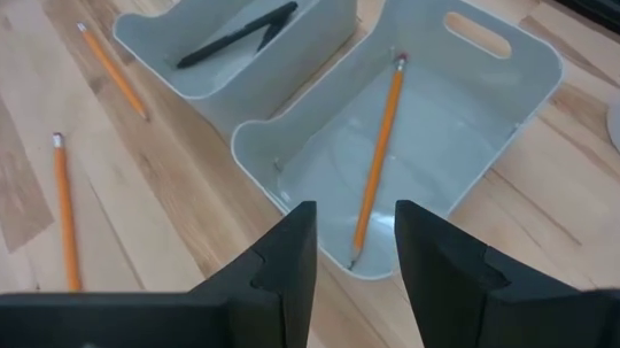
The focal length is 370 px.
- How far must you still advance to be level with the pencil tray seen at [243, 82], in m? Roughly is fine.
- about 0.19 m
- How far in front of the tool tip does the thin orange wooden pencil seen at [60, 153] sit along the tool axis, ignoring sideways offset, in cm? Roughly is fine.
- about 24 cm
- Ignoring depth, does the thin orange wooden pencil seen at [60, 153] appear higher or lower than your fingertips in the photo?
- higher
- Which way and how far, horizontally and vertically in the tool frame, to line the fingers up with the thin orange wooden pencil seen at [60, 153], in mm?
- left: 267 mm and down: 76 mm
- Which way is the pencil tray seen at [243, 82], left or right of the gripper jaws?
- left
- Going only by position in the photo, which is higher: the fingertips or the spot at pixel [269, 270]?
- the fingertips
